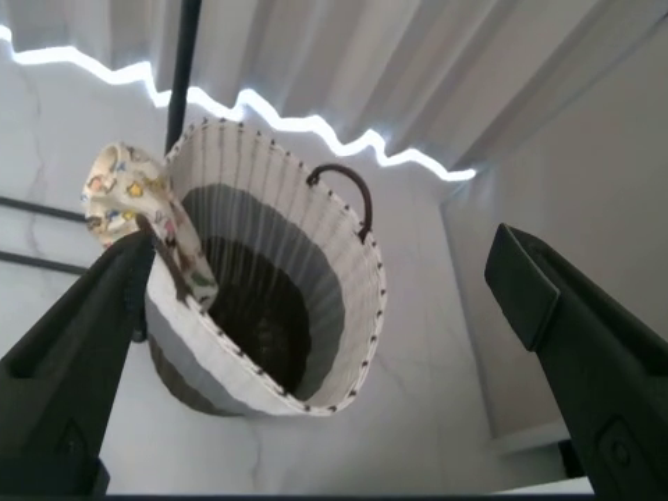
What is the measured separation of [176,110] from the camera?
27.27 inches

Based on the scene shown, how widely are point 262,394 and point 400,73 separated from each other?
93.1cm

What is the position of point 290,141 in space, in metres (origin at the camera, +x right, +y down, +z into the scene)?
(-0.139, -0.342, 1.394)

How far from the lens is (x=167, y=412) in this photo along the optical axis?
36.10 inches

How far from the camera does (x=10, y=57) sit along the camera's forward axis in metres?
1.146

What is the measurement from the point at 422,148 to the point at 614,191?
53.7cm

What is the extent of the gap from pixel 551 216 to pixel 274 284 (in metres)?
0.762

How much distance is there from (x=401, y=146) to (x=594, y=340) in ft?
4.373

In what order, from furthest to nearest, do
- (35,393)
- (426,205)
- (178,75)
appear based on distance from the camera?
1. (426,205)
2. (178,75)
3. (35,393)

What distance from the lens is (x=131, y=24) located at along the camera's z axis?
110.5 centimetres

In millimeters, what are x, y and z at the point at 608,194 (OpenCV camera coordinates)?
(645, -133, 1119)

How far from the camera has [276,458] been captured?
38.29 inches

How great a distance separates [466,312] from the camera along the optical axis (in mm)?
1417

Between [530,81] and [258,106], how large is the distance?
749mm

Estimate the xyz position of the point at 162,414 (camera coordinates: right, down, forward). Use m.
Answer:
(-0.362, 0.345, 0.910)

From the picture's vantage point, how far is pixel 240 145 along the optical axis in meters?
0.826

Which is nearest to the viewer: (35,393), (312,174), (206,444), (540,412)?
(35,393)

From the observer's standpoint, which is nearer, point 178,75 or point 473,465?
point 178,75

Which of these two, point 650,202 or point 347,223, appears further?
point 650,202

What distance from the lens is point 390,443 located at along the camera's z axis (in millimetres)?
1110

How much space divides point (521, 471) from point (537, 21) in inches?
44.44

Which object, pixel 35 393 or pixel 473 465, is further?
pixel 473 465

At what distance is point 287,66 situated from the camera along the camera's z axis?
3.937 feet
